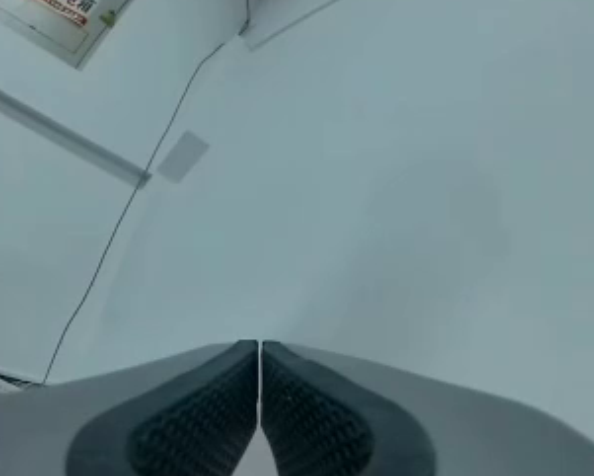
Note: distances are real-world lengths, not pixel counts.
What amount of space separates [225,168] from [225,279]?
0.34 metres

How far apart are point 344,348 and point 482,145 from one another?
36.3 cm

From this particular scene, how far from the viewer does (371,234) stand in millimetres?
477

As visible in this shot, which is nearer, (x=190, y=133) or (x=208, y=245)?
(x=208, y=245)

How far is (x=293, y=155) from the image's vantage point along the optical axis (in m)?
0.66

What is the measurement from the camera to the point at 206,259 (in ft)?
2.38

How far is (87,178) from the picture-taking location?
0.79 meters

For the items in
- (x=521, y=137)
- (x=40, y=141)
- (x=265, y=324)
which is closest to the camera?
(x=521, y=137)

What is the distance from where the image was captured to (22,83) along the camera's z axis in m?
0.59

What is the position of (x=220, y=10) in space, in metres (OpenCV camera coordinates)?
(-0.325, -1.000, 1.054)

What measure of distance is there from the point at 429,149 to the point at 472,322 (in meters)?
0.27

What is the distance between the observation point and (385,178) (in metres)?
0.49

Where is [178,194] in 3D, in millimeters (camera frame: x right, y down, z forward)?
(-404, -143, 959)

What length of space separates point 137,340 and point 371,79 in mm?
927

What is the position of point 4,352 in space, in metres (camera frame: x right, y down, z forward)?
(-0.831, 0.376, 0.625)

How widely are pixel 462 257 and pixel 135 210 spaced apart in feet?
3.07

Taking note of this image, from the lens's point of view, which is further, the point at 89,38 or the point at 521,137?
the point at 89,38

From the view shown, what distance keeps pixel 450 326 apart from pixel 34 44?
1.25 m

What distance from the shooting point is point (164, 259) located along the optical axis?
2.809 feet

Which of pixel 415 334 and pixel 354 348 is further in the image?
pixel 354 348

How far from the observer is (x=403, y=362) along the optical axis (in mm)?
385

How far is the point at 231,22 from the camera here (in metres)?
1.09

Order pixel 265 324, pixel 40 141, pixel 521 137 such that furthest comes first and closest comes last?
pixel 40 141, pixel 265 324, pixel 521 137
